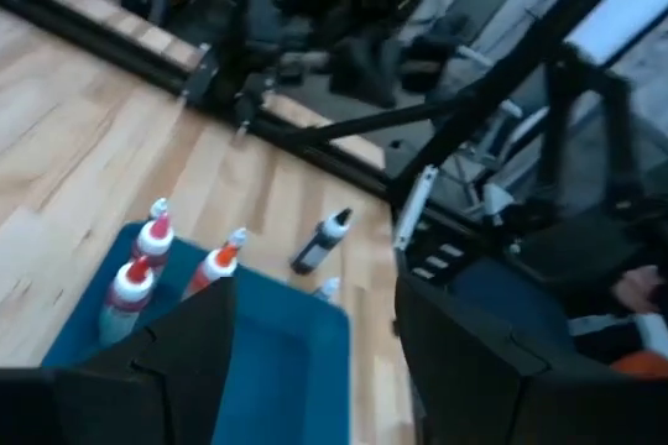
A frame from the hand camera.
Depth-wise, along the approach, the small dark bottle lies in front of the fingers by 361 mm.
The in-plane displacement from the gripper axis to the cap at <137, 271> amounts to 121 mm left and 81 mm down.
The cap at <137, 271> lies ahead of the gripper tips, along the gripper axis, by 179 mm.
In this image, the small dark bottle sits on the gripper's right.
